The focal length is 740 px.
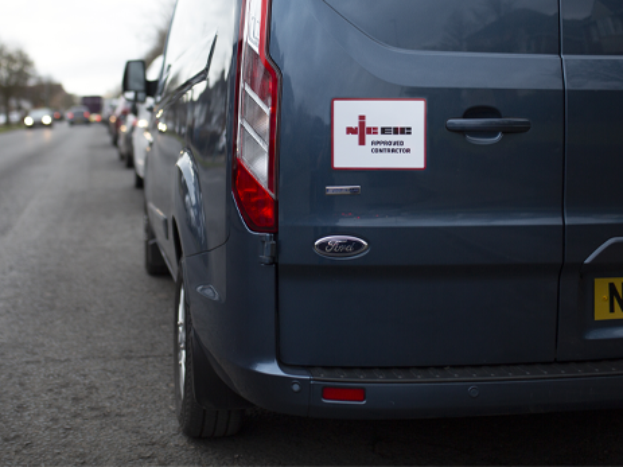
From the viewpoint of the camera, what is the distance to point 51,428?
303cm

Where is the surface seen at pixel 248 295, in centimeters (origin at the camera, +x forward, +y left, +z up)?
(219, 19, -18)

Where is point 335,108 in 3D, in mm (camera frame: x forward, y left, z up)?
(2129, -68, 356)

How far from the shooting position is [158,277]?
5855 mm

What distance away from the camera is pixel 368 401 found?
219 cm

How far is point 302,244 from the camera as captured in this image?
2.14 meters

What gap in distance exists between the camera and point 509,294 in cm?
227

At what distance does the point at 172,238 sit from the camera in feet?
10.6

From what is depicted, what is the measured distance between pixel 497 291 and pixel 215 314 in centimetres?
86

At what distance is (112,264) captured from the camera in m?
6.36

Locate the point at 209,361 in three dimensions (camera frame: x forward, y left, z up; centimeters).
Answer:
(249, 34, -43)

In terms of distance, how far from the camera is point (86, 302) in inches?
201

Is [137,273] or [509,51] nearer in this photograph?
[509,51]

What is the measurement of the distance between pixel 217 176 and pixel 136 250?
191 inches

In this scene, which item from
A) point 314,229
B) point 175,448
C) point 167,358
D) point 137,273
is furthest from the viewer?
point 137,273

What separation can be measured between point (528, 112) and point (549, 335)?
676 mm

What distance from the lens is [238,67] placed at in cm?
221

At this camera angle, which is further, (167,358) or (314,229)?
(167,358)

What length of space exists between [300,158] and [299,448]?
1302 mm

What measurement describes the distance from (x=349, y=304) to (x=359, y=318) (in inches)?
2.1

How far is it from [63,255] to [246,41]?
16.5 ft

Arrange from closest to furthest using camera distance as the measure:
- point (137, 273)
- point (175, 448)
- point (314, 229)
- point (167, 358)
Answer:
point (314, 229)
point (175, 448)
point (167, 358)
point (137, 273)
